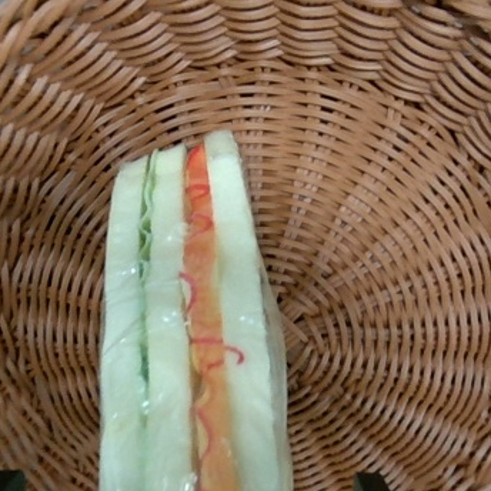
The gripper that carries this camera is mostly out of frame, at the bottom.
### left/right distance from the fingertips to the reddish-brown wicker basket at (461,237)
0.104 m right

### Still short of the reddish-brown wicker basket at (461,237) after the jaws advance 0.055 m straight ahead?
yes

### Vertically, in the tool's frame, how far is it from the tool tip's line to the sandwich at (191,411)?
0.024 m up

